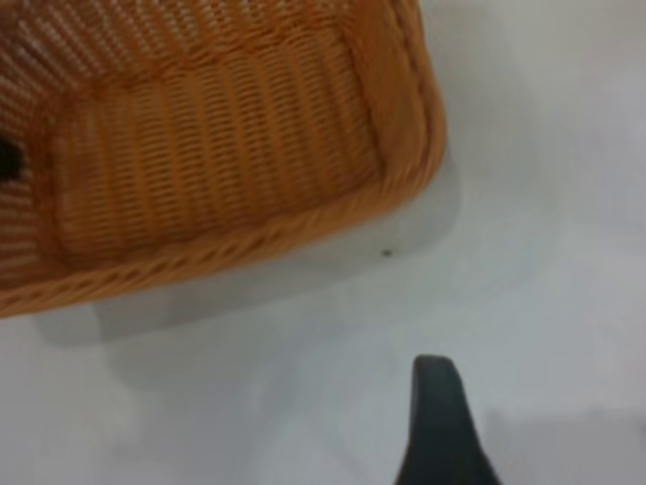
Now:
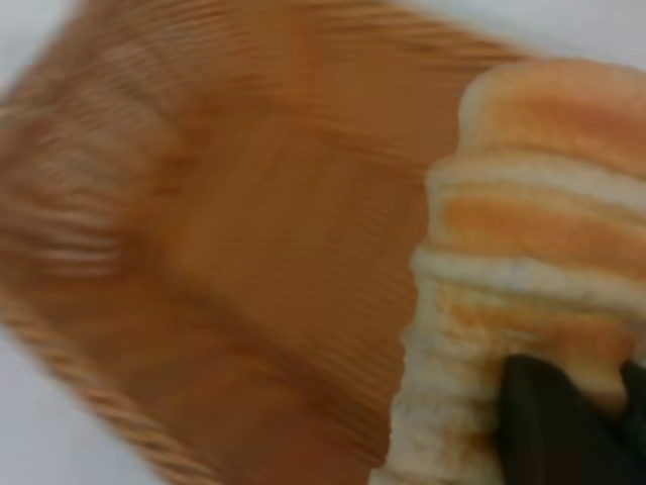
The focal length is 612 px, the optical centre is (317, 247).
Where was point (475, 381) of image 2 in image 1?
moved
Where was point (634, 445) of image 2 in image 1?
on the gripper
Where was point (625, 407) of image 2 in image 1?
on the gripper
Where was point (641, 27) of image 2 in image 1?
out of view
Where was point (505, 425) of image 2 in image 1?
on the gripper
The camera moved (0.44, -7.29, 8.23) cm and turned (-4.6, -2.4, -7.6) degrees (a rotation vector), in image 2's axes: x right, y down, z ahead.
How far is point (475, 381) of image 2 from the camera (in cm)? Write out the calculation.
Match in image 1: it moved, so can't triangulate
Depth by eye ≈ 10.1 cm
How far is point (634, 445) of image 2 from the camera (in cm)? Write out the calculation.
Match in image 1: it moves with the camera, so can't triangulate
Depth by eye ≈ 10.4 cm
